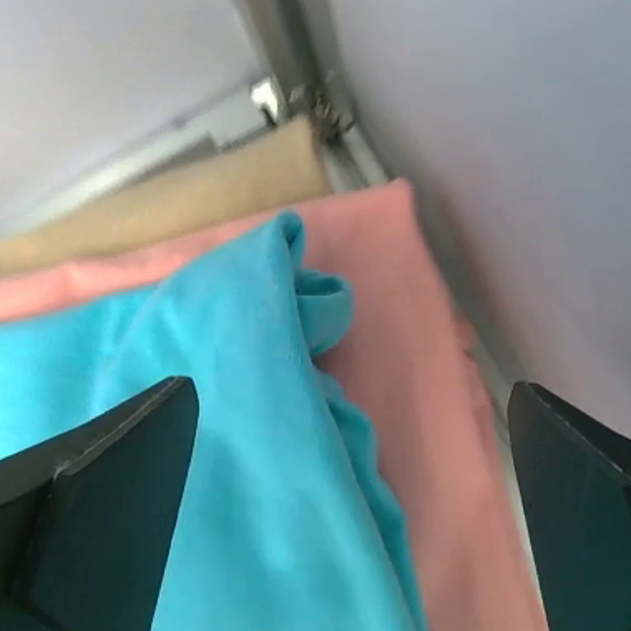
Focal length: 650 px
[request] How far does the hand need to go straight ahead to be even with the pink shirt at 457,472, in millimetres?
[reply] 13 millimetres
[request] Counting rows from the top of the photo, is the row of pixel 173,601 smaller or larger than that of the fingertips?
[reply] larger
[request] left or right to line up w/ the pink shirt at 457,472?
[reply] right
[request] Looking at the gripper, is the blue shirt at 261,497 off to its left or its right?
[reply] left
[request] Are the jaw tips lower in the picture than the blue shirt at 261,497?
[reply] no
